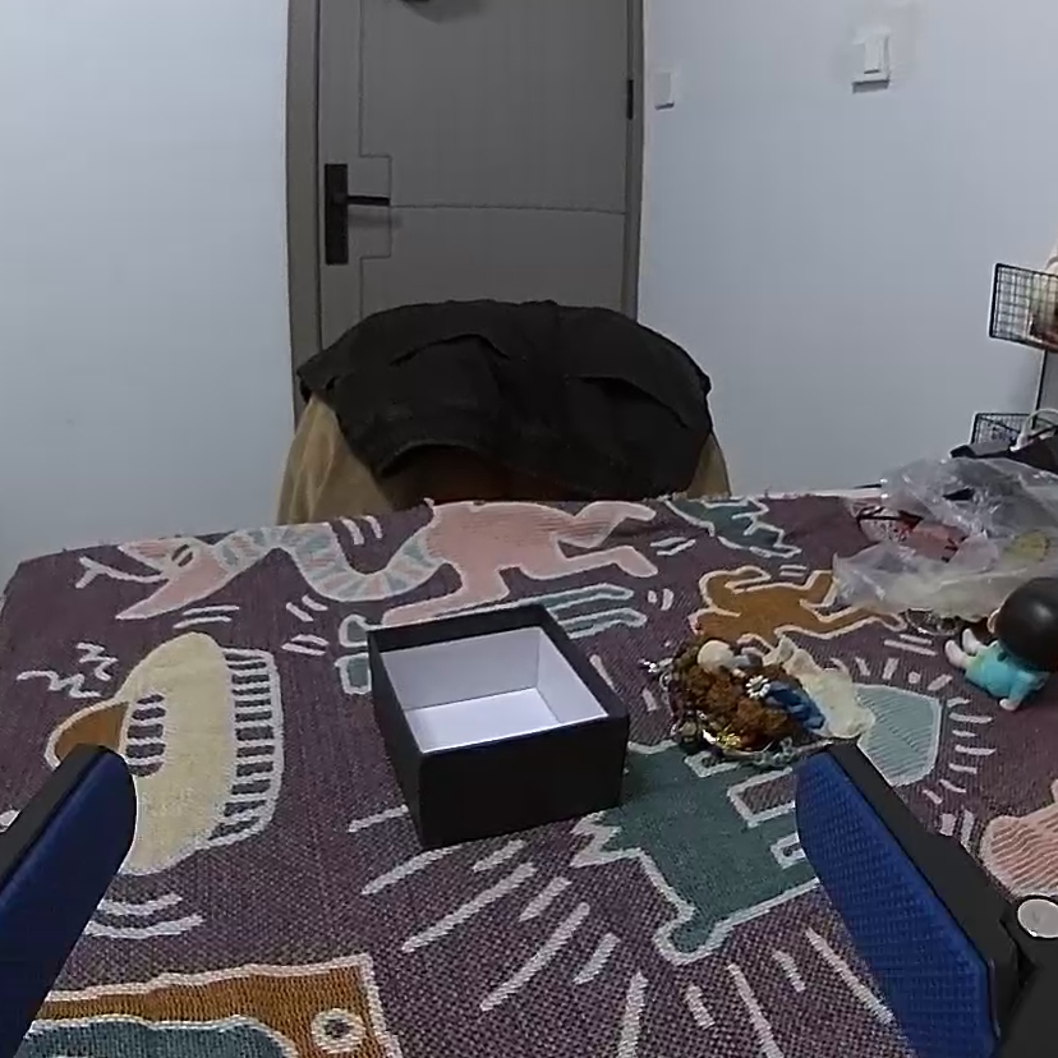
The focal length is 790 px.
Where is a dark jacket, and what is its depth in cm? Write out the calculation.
Location: (593, 405)
Endpoints: (299, 372), (708, 416)
Size in the image = √((708 - 299)² + (416 - 372)²) = 411 px
True size ≈ 49.1 cm
Distance from the camera = focal length · true size / size in the image = 790 · 49.1 / 411 = 94.4 cm
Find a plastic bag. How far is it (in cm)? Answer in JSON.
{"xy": [1012, 520], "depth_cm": 54.1}
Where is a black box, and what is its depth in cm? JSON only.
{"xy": [501, 757], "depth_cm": 34.2}
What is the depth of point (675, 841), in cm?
35.3
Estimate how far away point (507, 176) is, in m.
1.79
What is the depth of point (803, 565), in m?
0.64
